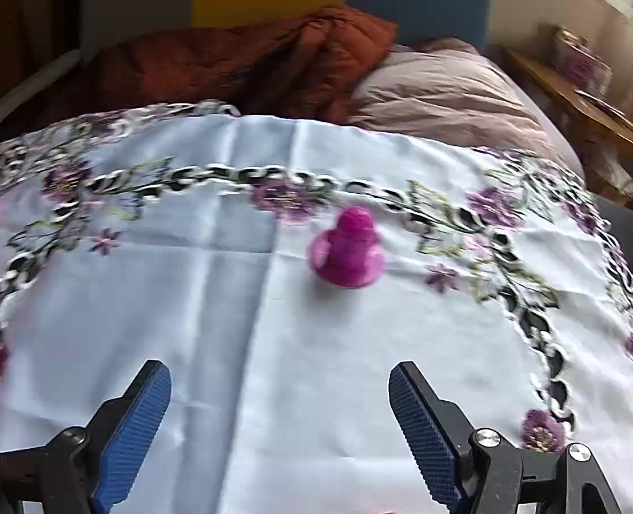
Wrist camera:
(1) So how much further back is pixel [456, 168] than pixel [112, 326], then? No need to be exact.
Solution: 162 millimetres
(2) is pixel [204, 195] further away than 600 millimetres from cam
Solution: no
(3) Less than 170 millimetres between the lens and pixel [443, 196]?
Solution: no
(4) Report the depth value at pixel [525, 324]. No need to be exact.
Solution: 242 millimetres
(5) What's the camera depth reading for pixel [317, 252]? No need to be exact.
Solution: 264 millimetres
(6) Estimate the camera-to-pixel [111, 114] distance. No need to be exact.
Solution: 357 millimetres
